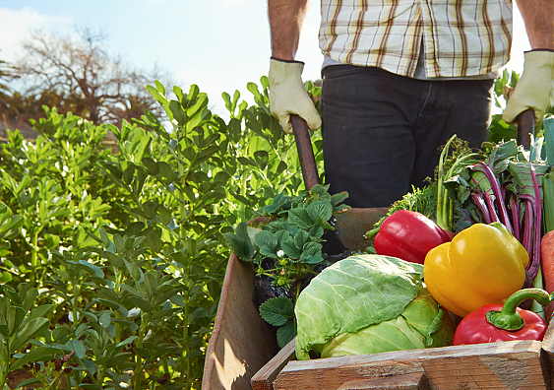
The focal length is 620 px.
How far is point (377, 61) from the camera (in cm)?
124.3
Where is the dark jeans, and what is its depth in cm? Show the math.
Location: (393, 128)
Edge pixels: (324, 152), (491, 98)
Span in the image = √((491 - 324)² + (152 - 98)²) = 176 px
Physical span ≈ 36.2 cm
Depth = focal length × physical span / span in the image = 620 × 36.2 / 176 = 127.5 cm
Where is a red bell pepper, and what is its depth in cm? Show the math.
Location: (504, 321)
Edge pixels: (454, 336), (549, 302)
Span in the image = √((549 - 454)² + (336 - 302)²) = 101 px
Physical span ≈ 10.0 cm
Depth = focal length × physical span / span in the image = 620 × 10.0 / 101 = 61.4 cm
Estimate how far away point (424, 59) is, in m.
1.250
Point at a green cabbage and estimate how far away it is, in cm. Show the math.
Location: (369, 309)
Edge pixels: (296, 313), (444, 309)
Span in the image = √((444 - 296)² + (313 - 309)²) = 148 px
Physical span ≈ 16.3 cm
Depth = focal length × physical span / span in the image = 620 × 16.3 / 148 = 68.3 cm
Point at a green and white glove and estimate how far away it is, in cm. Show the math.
Location: (290, 95)
Edge pixels: (277, 59), (312, 129)
Span in the image = √((312 - 277)² + (129 - 59)²) = 78 px
Physical span ≈ 16.5 cm
Depth = focal length × physical span / span in the image = 620 × 16.5 / 78 = 131.2 cm
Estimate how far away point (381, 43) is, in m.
1.247
